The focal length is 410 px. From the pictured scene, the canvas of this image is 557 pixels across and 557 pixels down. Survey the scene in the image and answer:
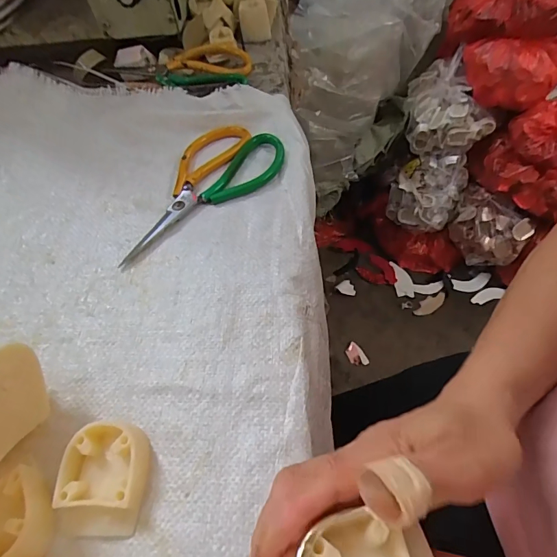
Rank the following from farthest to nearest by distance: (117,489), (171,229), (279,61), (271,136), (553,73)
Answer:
(553,73), (279,61), (271,136), (171,229), (117,489)

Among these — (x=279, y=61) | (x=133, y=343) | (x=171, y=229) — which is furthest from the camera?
(x=279, y=61)

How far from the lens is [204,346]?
11.84 inches

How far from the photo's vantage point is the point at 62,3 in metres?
0.55

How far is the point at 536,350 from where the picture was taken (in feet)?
0.77

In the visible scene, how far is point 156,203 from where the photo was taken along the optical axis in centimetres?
38.9

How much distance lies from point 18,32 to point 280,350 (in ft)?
1.81

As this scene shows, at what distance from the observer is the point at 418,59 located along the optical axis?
1000 mm

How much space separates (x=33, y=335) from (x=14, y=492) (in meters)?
0.12

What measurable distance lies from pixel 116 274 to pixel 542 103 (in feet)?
3.32

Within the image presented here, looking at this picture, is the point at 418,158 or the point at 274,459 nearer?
the point at 274,459

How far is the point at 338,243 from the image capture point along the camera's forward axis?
1227mm

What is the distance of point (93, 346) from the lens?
0.31 metres

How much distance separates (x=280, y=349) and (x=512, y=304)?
157mm

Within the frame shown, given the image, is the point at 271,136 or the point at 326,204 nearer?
the point at 271,136

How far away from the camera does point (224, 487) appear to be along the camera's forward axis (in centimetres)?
24.5

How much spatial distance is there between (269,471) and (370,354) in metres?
0.83

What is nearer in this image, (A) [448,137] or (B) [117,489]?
(B) [117,489]

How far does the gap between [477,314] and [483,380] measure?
37.55 inches

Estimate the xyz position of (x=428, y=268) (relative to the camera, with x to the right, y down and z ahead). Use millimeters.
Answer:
(428, -28, 1157)

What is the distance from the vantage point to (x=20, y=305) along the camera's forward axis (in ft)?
1.11

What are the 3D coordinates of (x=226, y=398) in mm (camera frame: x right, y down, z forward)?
(-35, 82, 277)

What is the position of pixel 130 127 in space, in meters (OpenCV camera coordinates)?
(-0.163, -0.166, 0.448)
